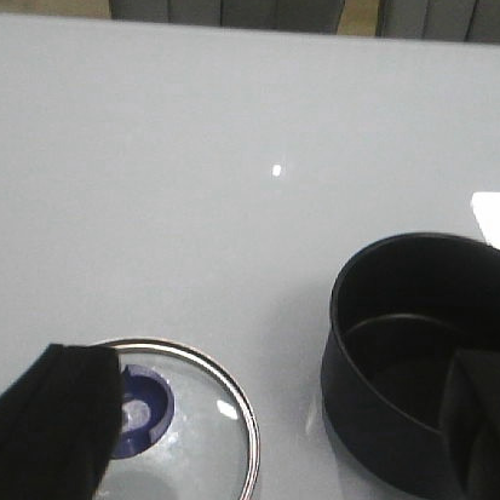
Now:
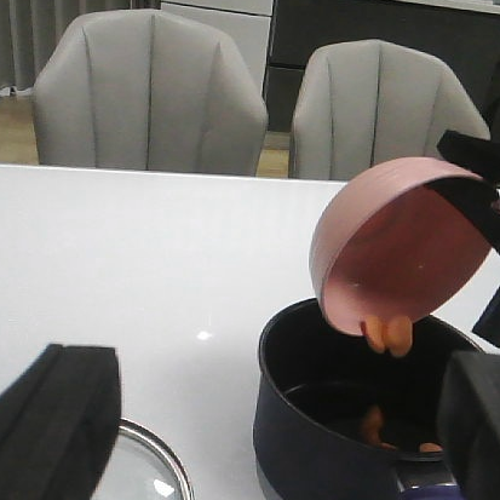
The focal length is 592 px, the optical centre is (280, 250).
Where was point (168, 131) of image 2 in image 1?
out of view
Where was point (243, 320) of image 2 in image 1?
[319, 230]
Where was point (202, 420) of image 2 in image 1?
[271, 350]
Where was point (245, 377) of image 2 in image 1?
[317, 301]
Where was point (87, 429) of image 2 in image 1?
on the gripper
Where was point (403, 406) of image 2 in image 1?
[485, 350]
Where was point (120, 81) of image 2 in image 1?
out of view
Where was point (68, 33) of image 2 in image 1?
out of view
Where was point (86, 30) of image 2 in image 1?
out of view
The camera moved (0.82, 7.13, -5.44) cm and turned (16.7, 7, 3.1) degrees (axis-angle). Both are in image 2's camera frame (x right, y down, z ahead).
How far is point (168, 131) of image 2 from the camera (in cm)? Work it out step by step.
Match in image 1: out of view, so can't triangulate
Estimated depth ≈ 135.4 cm
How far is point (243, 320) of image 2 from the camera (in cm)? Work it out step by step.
Match in image 1: (319, 230)
Lens distortion: small
With the camera's turn undone = (319, 230) rotated by (-16.7, -7, -3.1) degrees = (250, 406)
Parallax in y = 406 - 320 = 86 px
Pixels from centre = 406 - 250 = 156 px
Depth = (focal length × move down - pixels from centre × move ahead) / parallax = (592 × 7.13 - 156 × (-5.44)) / 86 = (4220.96 - (-848.64)) / 86 = 5069.6 / 86 = 58.9 cm
